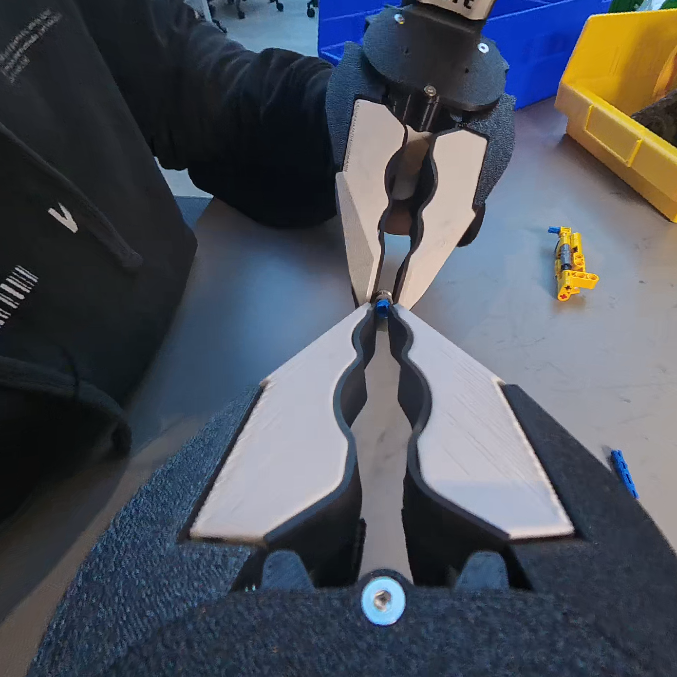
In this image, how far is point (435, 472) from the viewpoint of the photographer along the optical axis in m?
0.071

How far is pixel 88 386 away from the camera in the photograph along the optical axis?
20.6 centimetres

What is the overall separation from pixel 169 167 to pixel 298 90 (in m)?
0.145

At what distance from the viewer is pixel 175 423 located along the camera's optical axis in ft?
0.768

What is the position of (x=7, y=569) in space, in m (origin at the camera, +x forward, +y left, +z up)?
(0.194, 0.145, -0.104)

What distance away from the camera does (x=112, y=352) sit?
0.795 ft

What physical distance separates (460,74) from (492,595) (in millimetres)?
215

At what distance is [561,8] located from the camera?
1.297 feet

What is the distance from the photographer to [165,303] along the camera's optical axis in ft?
0.936

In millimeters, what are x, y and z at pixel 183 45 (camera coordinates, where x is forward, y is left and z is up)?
(318, 113, 220)

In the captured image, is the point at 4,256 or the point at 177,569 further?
the point at 4,256

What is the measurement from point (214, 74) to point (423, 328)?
1.002 feet

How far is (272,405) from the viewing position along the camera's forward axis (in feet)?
0.299

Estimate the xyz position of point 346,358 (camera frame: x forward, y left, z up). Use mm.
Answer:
(105, -3, -5)

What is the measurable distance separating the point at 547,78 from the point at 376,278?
484 mm

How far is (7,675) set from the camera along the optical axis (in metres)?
0.168

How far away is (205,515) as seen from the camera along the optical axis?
6.9 cm

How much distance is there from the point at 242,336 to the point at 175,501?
204 mm

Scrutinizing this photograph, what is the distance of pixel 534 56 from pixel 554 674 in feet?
1.834
